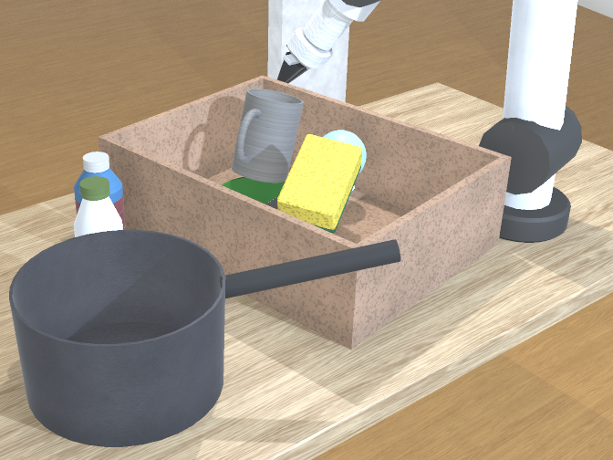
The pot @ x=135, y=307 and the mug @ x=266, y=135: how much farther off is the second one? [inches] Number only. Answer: 8.2
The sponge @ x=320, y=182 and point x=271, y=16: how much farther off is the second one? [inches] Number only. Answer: 70.4
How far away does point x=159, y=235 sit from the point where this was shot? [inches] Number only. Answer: 37.9
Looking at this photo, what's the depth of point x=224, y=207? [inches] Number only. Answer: 41.1
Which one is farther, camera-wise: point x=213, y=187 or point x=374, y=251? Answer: point x=213, y=187
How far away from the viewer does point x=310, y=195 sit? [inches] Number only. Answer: 43.8
